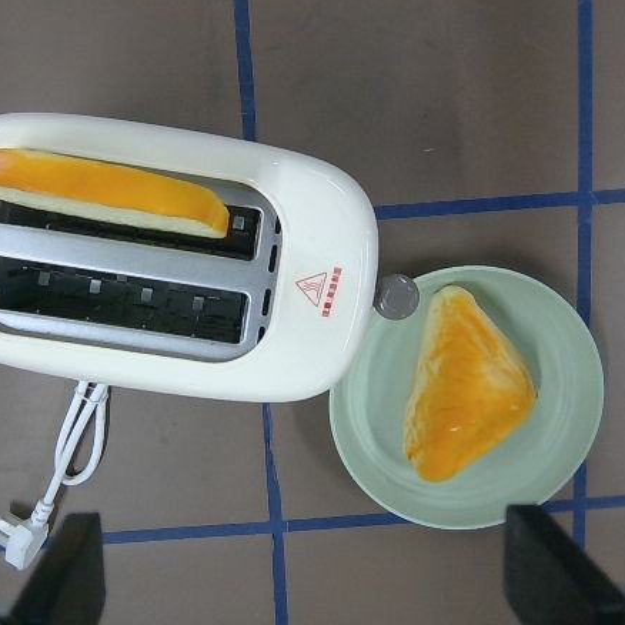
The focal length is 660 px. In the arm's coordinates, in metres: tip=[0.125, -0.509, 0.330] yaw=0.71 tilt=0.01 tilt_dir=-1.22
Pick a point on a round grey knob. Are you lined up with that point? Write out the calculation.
Round grey knob: pixel (397, 297)
Spot straight below the gripper: (277, 366)
Error right in the picture ~ 0.064 m
Error up in the picture ~ 0.030 m
Picture right, in the arm's axes = (cos(yaw), sin(yaw)) = (cos(0.71), sin(0.71)) = (0.758, 0.652)
Picture up, in the arm's axes = (-sin(yaw), cos(yaw)) = (-0.652, 0.758)
Move = error right * picture right + error up * picture up = 0.064 * (0.758, 0.652) + 0.030 * (-0.652, 0.758) = (0.029, 0.064) m
Goal = tip + move = (0.125, -0.509) + (0.029, 0.064) = (0.154, -0.445) m
Length of the move = sqrt(0.029**2 + 0.064**2) = 0.070 m
Lined up (within 0.02 m)? 0.070 >= 0.02, so no
